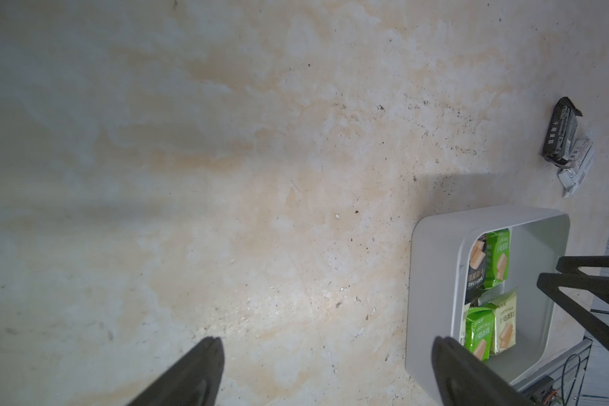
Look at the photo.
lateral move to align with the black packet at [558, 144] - Right by 32.0 centimetres
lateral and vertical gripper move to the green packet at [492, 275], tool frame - Right by 20.7 centimetres, down by 9.9 centimetres
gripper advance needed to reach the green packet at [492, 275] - 14.3 centimetres
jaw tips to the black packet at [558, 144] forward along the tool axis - 24.1 centimetres
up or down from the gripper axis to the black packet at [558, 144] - Up
